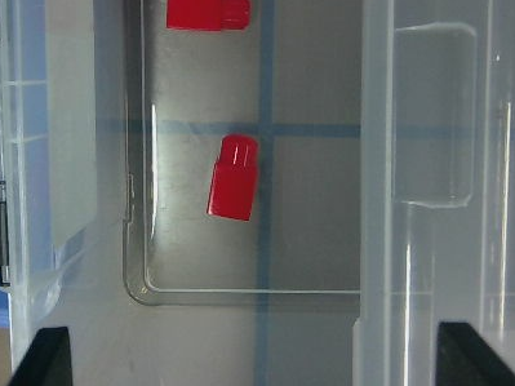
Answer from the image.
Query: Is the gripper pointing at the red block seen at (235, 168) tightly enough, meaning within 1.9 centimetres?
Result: Yes
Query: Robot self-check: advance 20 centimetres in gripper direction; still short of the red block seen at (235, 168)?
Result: Yes
